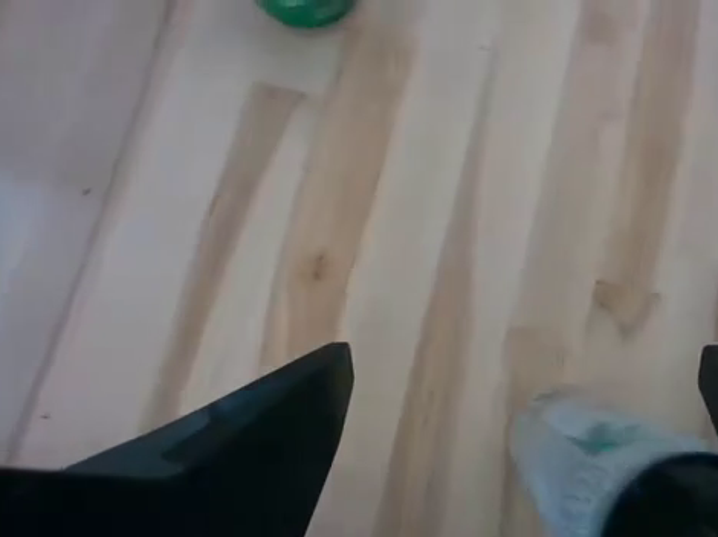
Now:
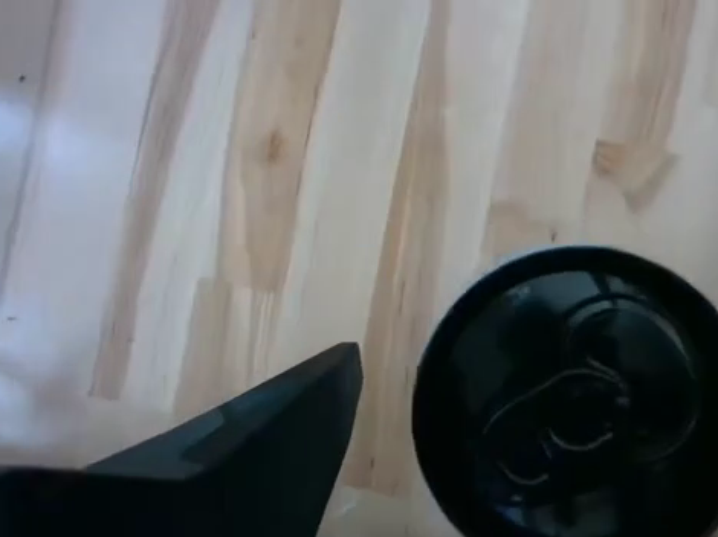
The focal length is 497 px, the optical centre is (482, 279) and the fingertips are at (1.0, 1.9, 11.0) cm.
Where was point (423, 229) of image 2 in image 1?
[451, 347]
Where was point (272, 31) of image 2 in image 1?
[325, 167]
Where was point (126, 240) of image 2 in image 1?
[171, 344]
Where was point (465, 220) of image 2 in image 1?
[487, 340]
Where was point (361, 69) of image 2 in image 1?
[403, 205]
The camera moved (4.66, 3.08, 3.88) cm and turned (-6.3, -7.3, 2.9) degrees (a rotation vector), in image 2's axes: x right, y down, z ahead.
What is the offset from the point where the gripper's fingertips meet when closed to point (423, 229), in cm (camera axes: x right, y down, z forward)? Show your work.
In image 1: (451, 347)
Lens distortion: small
With the camera's turn undone = (451, 347) rotated by (6.3, 7.3, -2.9) degrees = (517, 292)
Disparity in x = 517 - 423 = 94 px
Pixels from centre = 517 - 482 = 35 px
Depth = (focal length × move right - pixels from centre × move ahead) / disparity = (497 × 4.66 - 35 × 3.88) / 94 = (2316.02 - 135.8) / 94 = 2180.22 / 94 = 23.2 cm
Right of the camera = (x - centre x) × depth / focal length = (423 - 482) × 23.2 / 497 = -2.8 cm
Down from the camera = (y - centre y) × depth / focal length = (229 - 279) × 23.2 / 497 = -2.3 cm
Offset = (right, down, depth) - fingertips = (-2.8, -2.3, 23.2) - (1.0, 1.9, 11.0) = (-3.8, -4.2, 12.2) cm
Would the fingertips close on that exact spot? no
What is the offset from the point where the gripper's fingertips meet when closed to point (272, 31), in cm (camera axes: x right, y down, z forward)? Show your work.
In image 1: (325, 167)
Lens distortion: small
With the camera's turn undone = (325, 167) rotated by (6.3, 7.3, -2.9) degrees = (382, 119)
Disparity in x = 382 - 272 = 110 px
Pixels from centre = 382 - 482 = -100 px
Depth = (focal length × move right - pixels from centre × move ahead) / disparity = (497 × 4.66 - (-100) × 3.88) / 110 = (2316.02 - (-388)) / 110 = 2704.02 / 110 = 24.6 cm
Right of the camera ≈ -10.5 cm
Down from the camera ≈ -12.5 cm
Offset = (right, down, depth) - fingertips = (-10.5, -12.5, 24.6) - (1.0, 1.9, 11.0) = (-11.5, -14.4, 13.6) cm
Would the fingertips close on that exact spot? no
